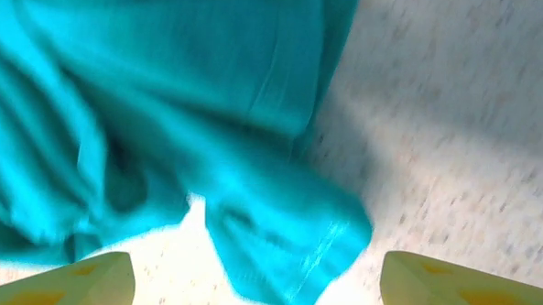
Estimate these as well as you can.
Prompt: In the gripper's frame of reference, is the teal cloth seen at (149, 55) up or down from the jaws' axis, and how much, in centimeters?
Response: up: 4.6 cm

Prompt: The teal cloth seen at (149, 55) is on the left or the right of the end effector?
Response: left

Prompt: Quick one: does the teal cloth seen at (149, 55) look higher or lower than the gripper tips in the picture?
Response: higher

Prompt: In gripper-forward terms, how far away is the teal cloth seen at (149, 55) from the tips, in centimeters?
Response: approximately 4.2 cm

